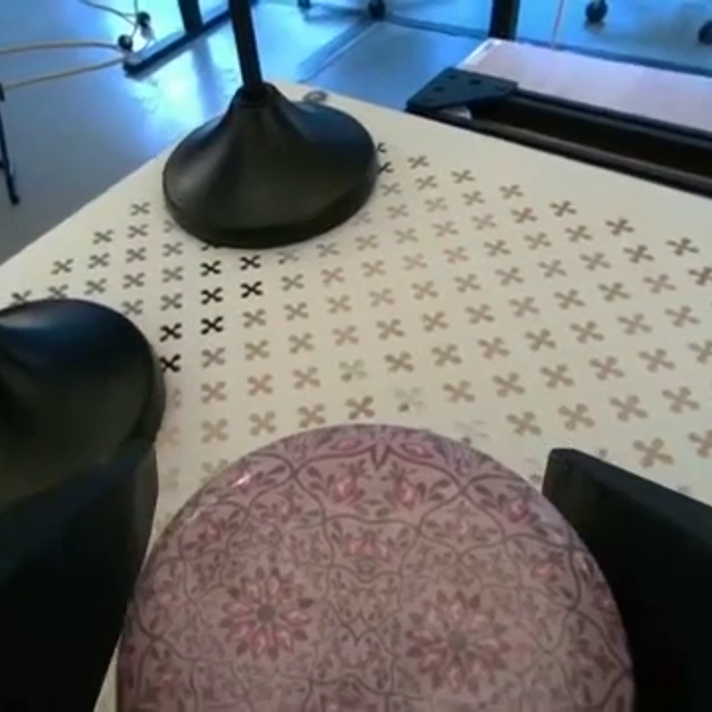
Input: whats the distance gripper tips -> the black holder at pixel 271,171
Reply in plain English.
Output: That's about 10.6 centimetres.
Input: Q: how far are the fingertips from the round pink floral-patterned disc at pixel 372,580? Reply in plain English.
Output: roughly 3.2 centimetres
